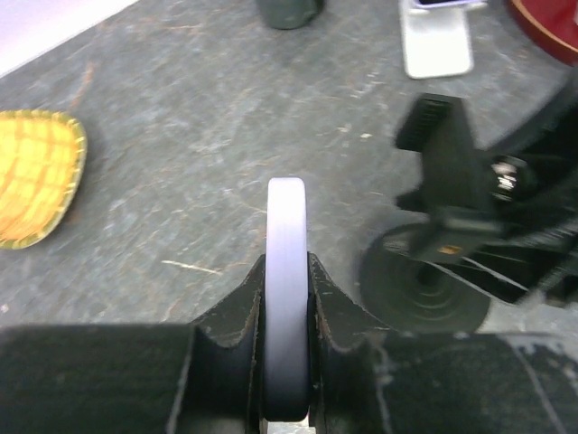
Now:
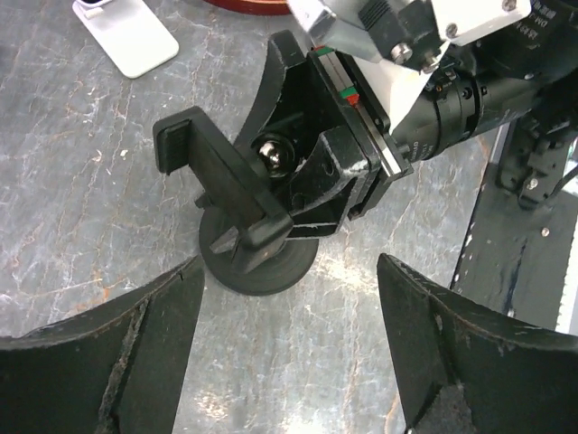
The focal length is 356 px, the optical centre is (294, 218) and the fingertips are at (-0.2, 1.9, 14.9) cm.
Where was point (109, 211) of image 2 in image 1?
[326, 174]
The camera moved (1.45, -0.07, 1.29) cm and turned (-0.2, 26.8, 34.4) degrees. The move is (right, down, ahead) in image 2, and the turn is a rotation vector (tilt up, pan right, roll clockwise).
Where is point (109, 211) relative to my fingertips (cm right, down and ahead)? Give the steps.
Same point in image 1: (326, 174)
Lens distortion: small, but the shift is too small to rely on once the turn is undone
Estimated depth ≈ 32.9 cm
Right of the camera = (x - centre x) · depth / focal length = (109 - 294) · 32.9 / 356 = -17.1 cm
Down from the camera = (y - centre y) · depth / focal length = (211 - 218) · 32.9 / 356 = -0.6 cm
From the fingertips = (right, down, depth) - fingertips = (-17.1, -0.6, 32.9) - (-0.2, 1.9, 14.9) = (-16.9, -2.5, 18.0) cm
If I closed now, would that point be between the fingertips? no
